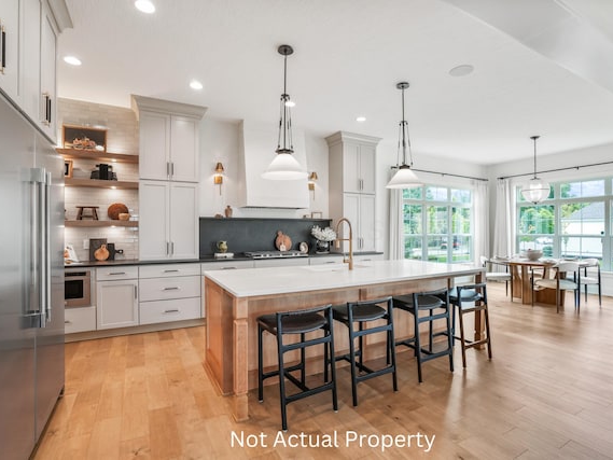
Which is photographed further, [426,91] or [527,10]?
[426,91]

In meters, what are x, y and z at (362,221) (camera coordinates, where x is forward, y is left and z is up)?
(5.69, -0.96, 0.15)

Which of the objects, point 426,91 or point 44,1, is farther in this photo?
point 426,91

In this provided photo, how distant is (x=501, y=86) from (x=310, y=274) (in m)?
3.00

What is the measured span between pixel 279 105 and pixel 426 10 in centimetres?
226

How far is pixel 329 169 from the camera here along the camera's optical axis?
5847 millimetres

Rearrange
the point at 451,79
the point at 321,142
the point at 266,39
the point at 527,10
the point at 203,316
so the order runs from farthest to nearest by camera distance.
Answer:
the point at 321,142 > the point at 203,316 > the point at 451,79 > the point at 266,39 > the point at 527,10

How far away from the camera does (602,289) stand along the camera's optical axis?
6.16 metres

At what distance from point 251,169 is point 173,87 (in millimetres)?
1441

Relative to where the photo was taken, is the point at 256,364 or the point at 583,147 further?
the point at 583,147

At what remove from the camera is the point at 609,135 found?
216 inches

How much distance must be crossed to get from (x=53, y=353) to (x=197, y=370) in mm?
1138

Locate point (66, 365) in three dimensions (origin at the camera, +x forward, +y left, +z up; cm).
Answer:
(312, 219, -124)

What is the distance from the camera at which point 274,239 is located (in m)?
5.39

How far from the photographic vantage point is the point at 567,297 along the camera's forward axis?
6.05 metres

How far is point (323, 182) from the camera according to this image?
19.1 ft

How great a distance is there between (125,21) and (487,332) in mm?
4056

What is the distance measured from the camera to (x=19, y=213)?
1.59 metres

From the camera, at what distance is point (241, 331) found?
219 cm

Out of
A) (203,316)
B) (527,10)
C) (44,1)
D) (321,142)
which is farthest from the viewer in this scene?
(321,142)

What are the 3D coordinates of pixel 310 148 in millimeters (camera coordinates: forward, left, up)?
(5695, -78, 1389)

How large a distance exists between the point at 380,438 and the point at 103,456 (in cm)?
157

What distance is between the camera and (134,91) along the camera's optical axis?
3.91 m
